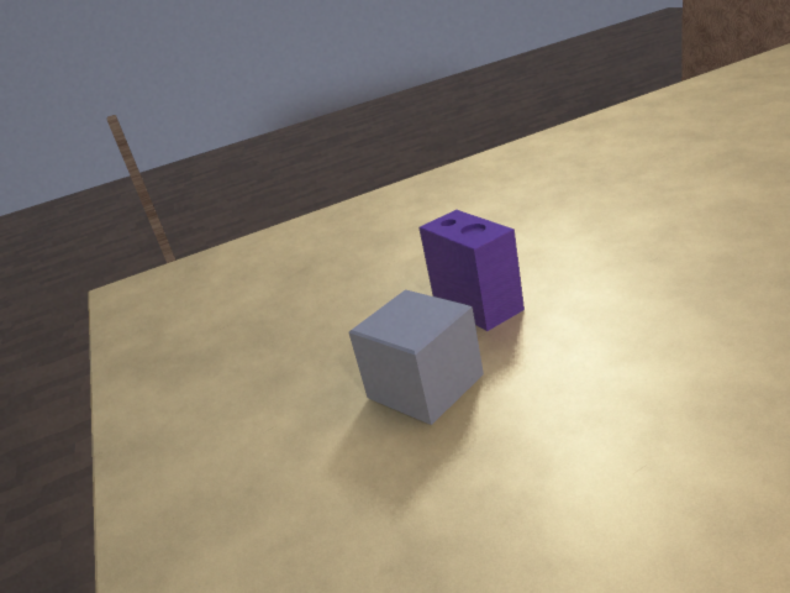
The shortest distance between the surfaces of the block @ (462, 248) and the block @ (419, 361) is 4.2cm.
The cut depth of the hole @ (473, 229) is 0.3cm.
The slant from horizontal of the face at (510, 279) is 90°.
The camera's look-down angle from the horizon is 29°.
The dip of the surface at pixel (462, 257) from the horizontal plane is 90°.
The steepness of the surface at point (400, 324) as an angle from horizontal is 0°.
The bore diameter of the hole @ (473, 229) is 1.7cm.
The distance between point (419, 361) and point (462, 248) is 10.4cm.
